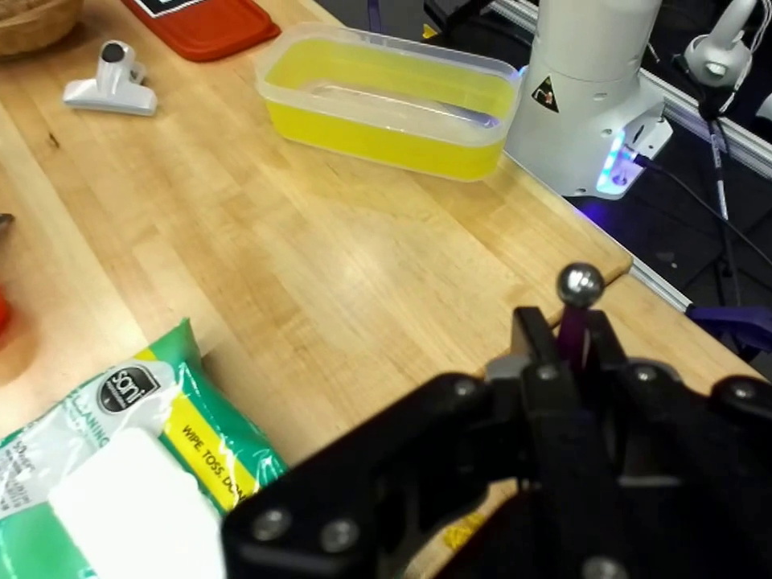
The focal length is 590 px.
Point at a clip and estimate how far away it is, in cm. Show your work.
Location: (111, 89)
Opposite edges: (108, 111), (117, 40)
Span in pixels = √((117 - 108)² + (111 - 40)²) = 72 px
Real span ≈ 7.1 cm
Depth = focal length · real span / span in pixels = 590 · 7.1 / 72 = 58.2 cm
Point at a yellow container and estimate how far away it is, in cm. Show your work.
Location: (382, 149)
Opposite edges: (256, 73), (508, 126)
Span in pixels = √((508 - 256)² + (126 - 73)²) = 258 px
Real span ≈ 23.2 cm
Depth = focal length · real span / span in pixels = 590 · 23.2 / 258 = 53.1 cm
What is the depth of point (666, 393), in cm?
12.1
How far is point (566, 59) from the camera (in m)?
0.553
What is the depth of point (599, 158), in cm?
62.8
